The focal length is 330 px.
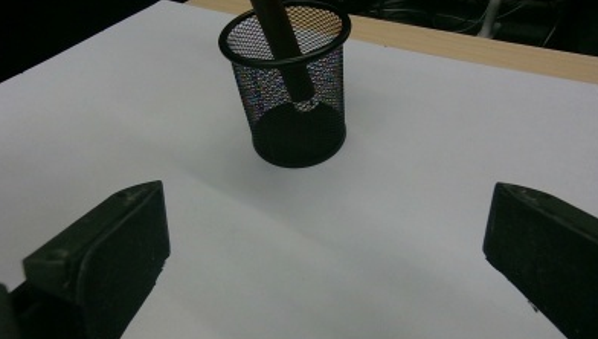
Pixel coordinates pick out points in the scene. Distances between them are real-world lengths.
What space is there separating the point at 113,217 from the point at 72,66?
47.0 cm

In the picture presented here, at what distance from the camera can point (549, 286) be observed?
0.07 m

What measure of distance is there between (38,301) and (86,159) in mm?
298

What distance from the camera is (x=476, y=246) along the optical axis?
0.21m

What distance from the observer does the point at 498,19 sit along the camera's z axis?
5.305ft

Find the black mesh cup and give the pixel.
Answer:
(296, 96)

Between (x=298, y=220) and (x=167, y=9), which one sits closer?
(x=298, y=220)

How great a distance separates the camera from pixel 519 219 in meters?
0.08

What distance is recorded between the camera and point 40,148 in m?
0.32

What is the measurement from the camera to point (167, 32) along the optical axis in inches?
18.33

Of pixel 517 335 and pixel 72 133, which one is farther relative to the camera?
pixel 72 133

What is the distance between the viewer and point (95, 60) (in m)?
0.43

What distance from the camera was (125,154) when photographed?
11.93 inches

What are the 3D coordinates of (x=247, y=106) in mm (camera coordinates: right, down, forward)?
(-37, -46, 240)

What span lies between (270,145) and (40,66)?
39.1 cm

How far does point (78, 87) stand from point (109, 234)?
418 mm

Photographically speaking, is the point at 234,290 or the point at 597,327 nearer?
the point at 597,327

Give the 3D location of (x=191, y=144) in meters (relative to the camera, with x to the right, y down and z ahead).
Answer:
(-0.099, -0.023, 0.303)
